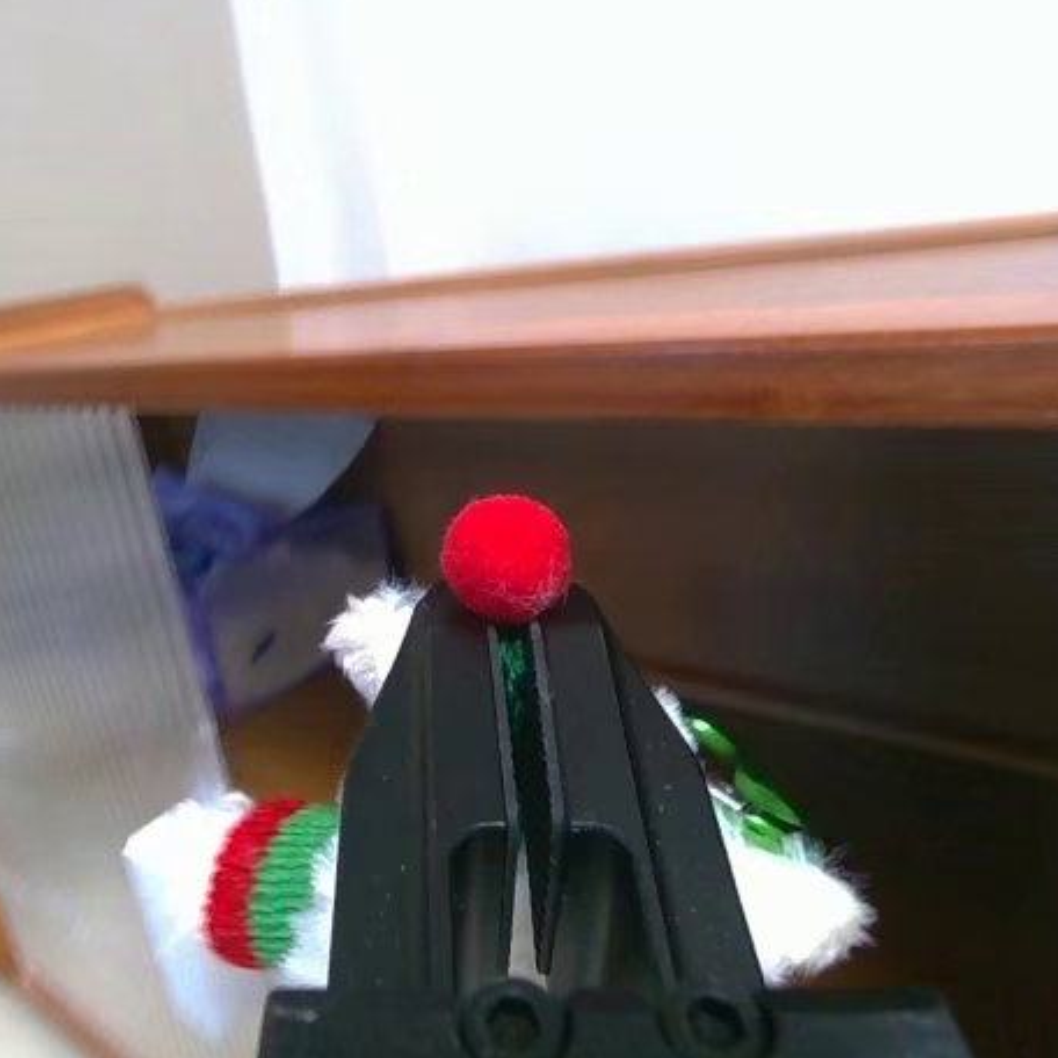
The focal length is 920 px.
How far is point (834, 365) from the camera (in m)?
0.109
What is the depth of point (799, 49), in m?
0.564
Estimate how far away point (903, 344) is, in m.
0.104
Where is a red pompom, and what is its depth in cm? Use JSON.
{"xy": [509, 558], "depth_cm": 8.9}
